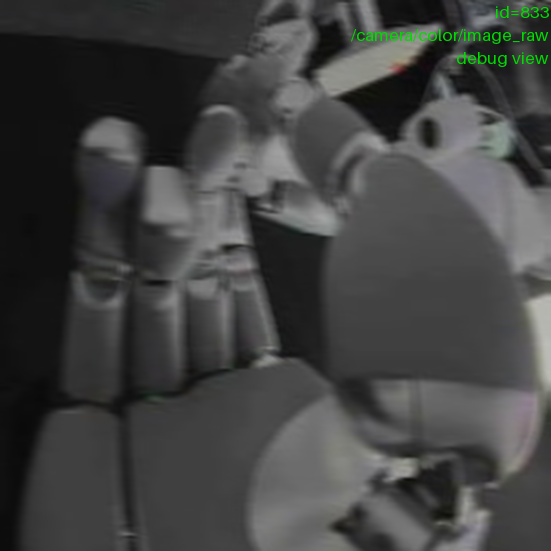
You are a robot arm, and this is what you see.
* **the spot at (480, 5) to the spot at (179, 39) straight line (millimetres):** 1054
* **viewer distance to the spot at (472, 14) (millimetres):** 749
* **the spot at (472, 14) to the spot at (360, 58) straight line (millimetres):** 530
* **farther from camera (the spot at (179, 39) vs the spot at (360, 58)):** spot at (360, 58)
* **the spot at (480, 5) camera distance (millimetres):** 725
